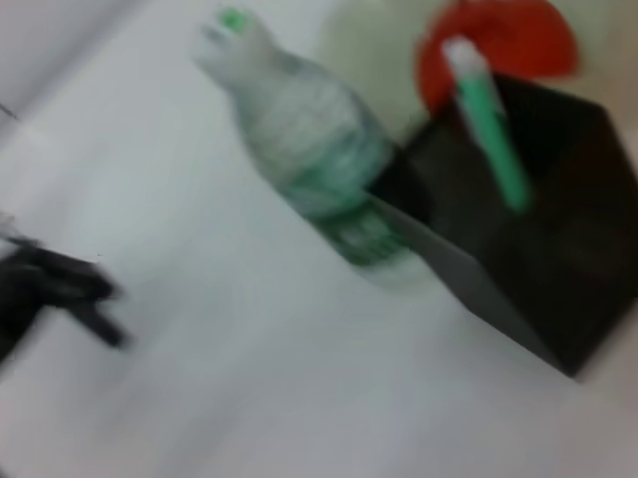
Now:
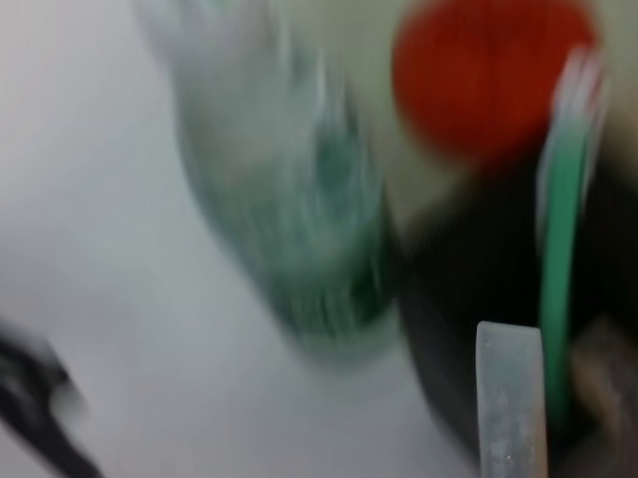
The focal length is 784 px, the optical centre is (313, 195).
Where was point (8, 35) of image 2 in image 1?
[170, 163]
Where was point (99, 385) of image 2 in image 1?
[256, 374]
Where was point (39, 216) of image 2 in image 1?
[204, 275]
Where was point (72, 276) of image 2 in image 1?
[230, 308]
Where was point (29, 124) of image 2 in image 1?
[190, 217]
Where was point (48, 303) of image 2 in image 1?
[217, 330]
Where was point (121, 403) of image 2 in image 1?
[273, 382]
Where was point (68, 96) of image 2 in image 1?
[213, 191]
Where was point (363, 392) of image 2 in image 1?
[438, 332]
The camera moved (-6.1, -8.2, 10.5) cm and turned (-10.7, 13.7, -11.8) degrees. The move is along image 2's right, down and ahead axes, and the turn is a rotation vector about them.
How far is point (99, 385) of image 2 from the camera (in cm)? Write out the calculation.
Match in image 1: (256, 374)
Lens distortion: small
Corrected for the turn = (256, 374) rotated by (10.7, -13.7, 11.8) degrees = (43, 195)
Parallax in y = 195 − 385 = -190 px
Pixels from centre = 195 − 195 = 0 px
Depth = (focal length × move down − pixels from centre × move ahead) ÷ parallax = (784 × (-8.2) − 0 × 10.5) ÷ (-190) = (-6428.8 − 0) ÷ (-190) = -6428.8 ÷ (-190) = 33.8 cm
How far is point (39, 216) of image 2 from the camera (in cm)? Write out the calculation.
Match in image 1: (204, 275)
Lens distortion: small
Corrected for the turn = (204, 275) rotated by (10.7, -13.7, 11.8) degrees = (3, 83)
Parallax in y = 83 − 216 = -133 px
Pixels from centre = 83 − 195 = -112 px
Depth = (focal length × move down − pixels from centre × move ahead) ÷ parallax = (784 × (-8.2) − (-112) × 10.5) ÷ (-133) = (-6428.8 − (-1176)) ÷ (-133) = -5252.8 ÷ (-133) = 39.5 cm
